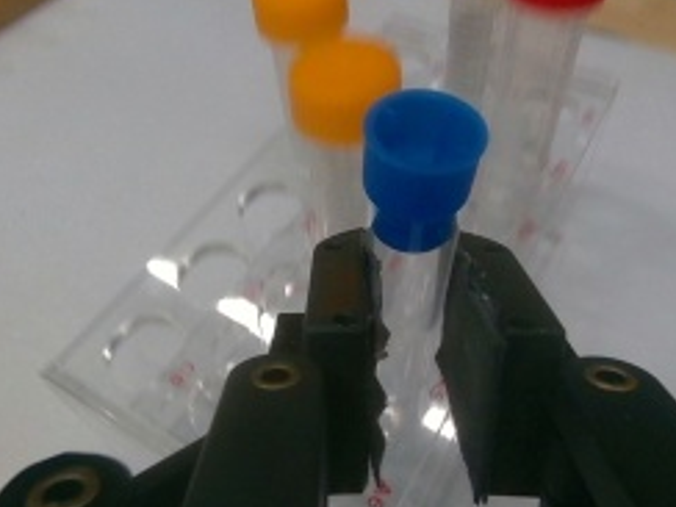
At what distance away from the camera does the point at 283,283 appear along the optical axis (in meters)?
0.14

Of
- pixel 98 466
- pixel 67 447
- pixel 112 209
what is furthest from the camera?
pixel 112 209

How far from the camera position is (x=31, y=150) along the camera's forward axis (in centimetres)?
28.3

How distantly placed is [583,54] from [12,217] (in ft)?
0.92

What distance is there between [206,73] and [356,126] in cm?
23.0

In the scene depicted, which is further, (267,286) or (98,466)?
(267,286)

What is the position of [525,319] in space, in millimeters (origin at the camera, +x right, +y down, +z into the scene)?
(23, 8, 75)

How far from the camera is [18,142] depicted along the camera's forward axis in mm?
287

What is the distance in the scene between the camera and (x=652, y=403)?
66 millimetres

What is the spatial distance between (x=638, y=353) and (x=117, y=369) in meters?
0.17

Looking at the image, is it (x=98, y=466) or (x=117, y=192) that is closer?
(x=98, y=466)

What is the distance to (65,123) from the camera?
294 millimetres

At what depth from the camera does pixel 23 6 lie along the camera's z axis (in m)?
0.35

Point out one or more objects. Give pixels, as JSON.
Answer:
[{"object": "blue-capped clear plastic tube", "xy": [422, 217]}, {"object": "clear acrylic rack", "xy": [178, 336]}]

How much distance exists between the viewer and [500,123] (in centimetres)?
15.1

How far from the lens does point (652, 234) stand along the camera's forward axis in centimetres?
23.2

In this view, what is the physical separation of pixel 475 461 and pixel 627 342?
0.15m

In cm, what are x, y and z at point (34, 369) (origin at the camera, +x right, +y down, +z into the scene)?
(-10.6, 4.1, 21.2)
